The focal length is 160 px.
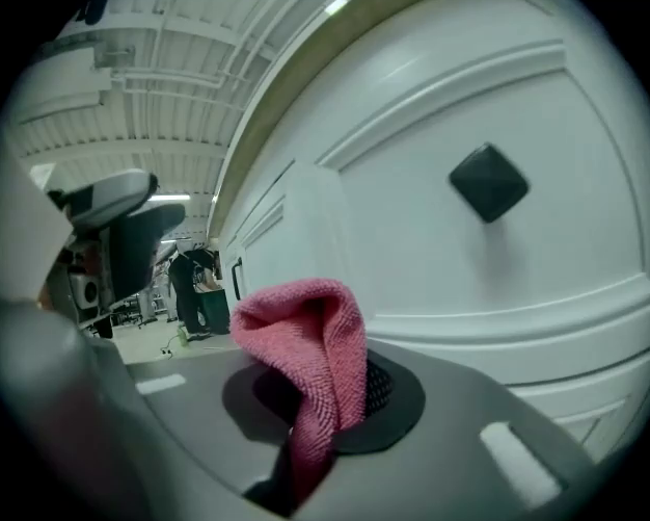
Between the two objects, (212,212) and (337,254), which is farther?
(212,212)

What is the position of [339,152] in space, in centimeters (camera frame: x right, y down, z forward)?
(1.1, -8.4, 10.8)

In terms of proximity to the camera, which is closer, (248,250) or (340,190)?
(340,190)

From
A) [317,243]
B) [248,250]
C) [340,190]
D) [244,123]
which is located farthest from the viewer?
[248,250]

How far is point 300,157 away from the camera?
0.145 metres

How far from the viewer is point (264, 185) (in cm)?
21.5

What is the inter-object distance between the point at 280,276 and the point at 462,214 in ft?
0.648

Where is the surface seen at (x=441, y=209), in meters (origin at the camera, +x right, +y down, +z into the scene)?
(0.064, -0.028, 0.072)

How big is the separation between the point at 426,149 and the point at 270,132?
227 mm

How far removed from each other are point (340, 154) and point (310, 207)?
5.4cm

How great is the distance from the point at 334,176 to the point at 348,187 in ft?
0.057

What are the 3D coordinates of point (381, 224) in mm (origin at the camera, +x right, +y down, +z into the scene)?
(38, -24, 99)

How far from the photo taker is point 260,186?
0.228 meters

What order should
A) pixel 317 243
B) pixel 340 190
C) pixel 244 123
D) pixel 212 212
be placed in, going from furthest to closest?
1. pixel 212 212
2. pixel 244 123
3. pixel 317 243
4. pixel 340 190

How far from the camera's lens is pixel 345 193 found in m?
0.116

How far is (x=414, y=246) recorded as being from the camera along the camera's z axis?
86mm

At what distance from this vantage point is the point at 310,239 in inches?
5.85

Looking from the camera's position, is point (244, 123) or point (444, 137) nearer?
point (444, 137)

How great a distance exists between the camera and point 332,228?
0.126 meters

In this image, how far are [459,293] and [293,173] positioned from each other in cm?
18.1

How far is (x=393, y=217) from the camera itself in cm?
9.3

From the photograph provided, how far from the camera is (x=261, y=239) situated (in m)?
0.245

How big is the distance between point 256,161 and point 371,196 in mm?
237
